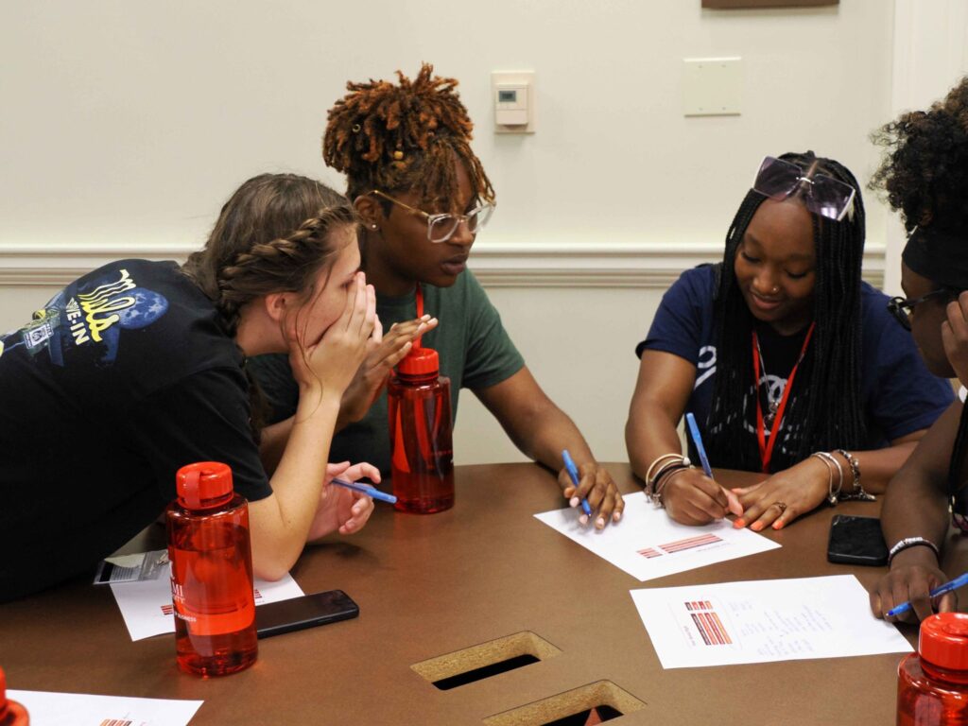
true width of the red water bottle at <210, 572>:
0.08 m
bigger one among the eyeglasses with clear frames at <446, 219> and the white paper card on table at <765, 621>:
the white paper card on table
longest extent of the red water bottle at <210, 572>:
0.20 m
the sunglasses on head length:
0.13 m
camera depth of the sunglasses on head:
2.10 m
